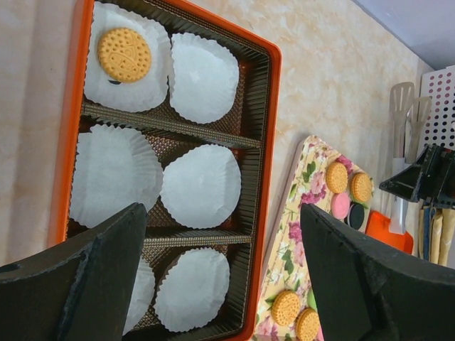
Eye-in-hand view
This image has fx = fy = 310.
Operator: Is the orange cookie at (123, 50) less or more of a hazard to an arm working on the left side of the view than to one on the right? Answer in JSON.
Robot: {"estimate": "more"}
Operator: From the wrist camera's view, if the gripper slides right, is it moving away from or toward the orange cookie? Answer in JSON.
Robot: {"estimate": "away from"}
